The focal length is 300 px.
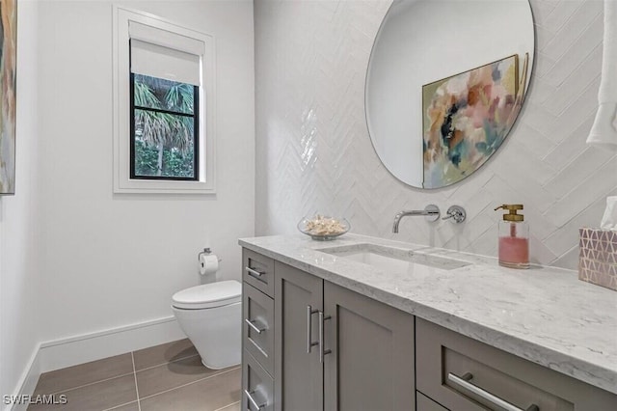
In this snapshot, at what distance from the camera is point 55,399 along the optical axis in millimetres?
1646

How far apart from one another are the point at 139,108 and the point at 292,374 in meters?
2.23

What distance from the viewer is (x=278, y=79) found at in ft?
7.77

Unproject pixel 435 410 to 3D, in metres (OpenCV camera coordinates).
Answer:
(0.25, 0.40, 0.59)

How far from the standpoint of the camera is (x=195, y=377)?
1870 millimetres

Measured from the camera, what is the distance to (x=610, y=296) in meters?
0.64

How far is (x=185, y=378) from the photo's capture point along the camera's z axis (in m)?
1.86

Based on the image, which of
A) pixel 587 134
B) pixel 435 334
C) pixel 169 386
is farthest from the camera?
pixel 169 386

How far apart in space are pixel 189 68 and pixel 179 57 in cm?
10

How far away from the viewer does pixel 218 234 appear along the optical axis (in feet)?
8.40

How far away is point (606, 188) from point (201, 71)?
102 inches

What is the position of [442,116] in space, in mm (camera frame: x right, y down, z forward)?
(551, -368, 1252)

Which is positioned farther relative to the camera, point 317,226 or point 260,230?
point 260,230

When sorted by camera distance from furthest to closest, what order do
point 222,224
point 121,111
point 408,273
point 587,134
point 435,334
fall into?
1. point 222,224
2. point 121,111
3. point 408,273
4. point 587,134
5. point 435,334

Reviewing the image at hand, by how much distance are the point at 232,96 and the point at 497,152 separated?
2.19 metres

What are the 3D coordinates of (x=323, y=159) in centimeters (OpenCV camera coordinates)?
(9, -28, 187)

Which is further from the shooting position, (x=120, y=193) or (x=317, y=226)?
(x=120, y=193)

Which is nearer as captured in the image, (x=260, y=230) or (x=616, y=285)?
(x=616, y=285)

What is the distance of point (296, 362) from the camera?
104cm

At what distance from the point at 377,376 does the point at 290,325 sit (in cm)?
41

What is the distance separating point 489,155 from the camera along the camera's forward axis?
42.2 inches

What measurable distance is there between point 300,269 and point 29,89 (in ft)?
6.06

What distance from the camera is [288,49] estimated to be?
2.22 metres
